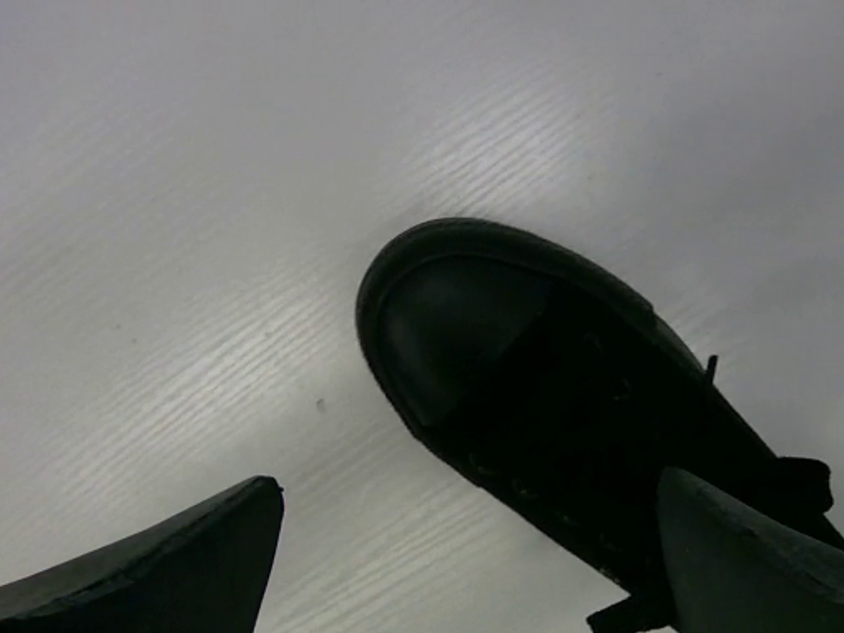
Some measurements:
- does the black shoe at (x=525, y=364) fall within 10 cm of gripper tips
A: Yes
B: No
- A: Yes
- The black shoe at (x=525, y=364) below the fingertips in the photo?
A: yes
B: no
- B: no
